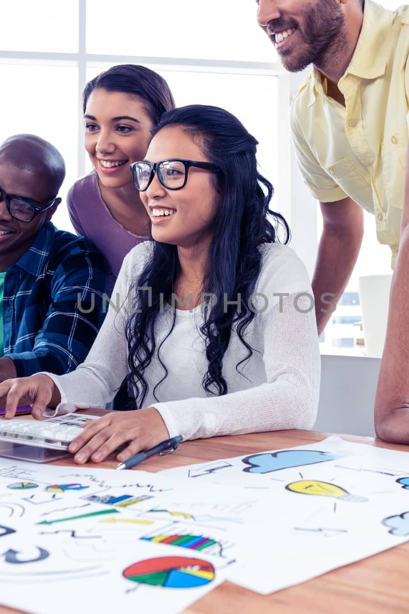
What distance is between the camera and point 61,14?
12.5ft

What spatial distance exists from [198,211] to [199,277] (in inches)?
5.6

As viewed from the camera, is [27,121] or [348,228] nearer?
[348,228]

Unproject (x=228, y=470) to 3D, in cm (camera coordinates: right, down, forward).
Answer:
(3, 18, 79)

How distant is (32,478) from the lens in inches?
29.3

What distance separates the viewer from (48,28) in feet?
12.5

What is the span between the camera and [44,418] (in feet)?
3.66

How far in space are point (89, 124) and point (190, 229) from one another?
54 centimetres

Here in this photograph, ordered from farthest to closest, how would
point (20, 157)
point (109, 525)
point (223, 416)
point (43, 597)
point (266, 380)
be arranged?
point (20, 157) → point (266, 380) → point (223, 416) → point (109, 525) → point (43, 597)

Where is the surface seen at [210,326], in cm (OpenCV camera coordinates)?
(1, 4, 142)

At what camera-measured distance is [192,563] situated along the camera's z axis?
50 centimetres

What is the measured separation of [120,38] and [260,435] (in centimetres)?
335

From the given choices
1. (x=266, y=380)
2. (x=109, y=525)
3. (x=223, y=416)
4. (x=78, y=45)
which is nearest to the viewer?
(x=109, y=525)

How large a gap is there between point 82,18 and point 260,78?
1061mm

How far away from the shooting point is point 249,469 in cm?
79

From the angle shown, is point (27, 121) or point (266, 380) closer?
point (266, 380)

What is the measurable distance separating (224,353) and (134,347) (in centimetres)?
19

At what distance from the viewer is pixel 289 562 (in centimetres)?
50

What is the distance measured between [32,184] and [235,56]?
8.51 feet

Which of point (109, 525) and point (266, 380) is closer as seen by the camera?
point (109, 525)

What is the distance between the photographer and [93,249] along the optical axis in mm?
1841

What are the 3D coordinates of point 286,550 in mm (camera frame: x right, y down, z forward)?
(61, 181, 528)

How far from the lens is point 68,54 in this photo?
3.76 meters
